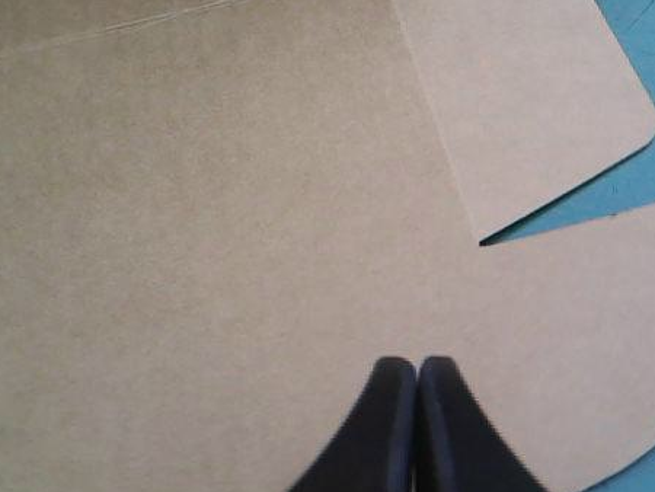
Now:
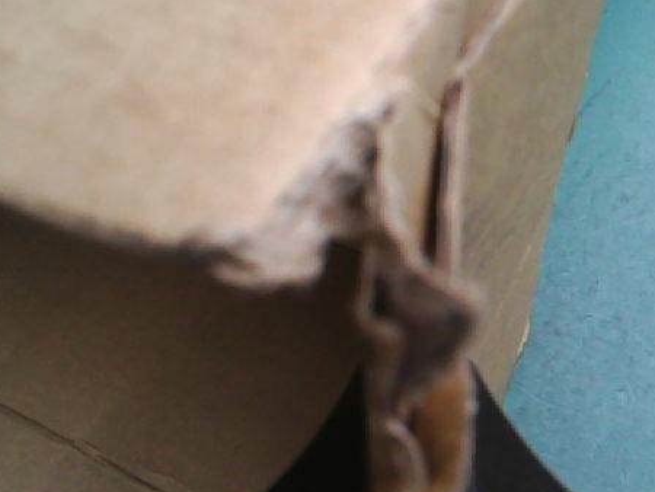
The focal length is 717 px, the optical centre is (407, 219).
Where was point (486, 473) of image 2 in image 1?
on the gripper
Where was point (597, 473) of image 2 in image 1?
[515, 1]
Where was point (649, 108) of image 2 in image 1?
out of view
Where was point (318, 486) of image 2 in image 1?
on the gripper
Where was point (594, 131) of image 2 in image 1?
out of view
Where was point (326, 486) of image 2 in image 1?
on the gripper
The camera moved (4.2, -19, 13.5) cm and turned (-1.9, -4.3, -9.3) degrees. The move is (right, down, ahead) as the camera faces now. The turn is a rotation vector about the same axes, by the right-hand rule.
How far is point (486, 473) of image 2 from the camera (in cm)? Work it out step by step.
Match in image 1: it moves with the camera, so can't triangulate
Depth by eye ≈ 8.3 cm
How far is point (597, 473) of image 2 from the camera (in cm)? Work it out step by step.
Match in image 1: (515, 1)
Lens distortion: small
Without the rotation = (515, 1) rotated by (1.9, 4.3, 9.3) degrees = (609, -4)
Parallax in y = -4 - 473 = -477 px
Pixels from centre = -4 - 219 = -223 px
Depth = (focal length × move down - pixels from centre × move ahead) / parallax = (717 × (-19) - (-223) × 13.5) / (-477) = (-13623 - (-3010.5)) / (-477) = -10612.5 / (-477) = 22.2 cm
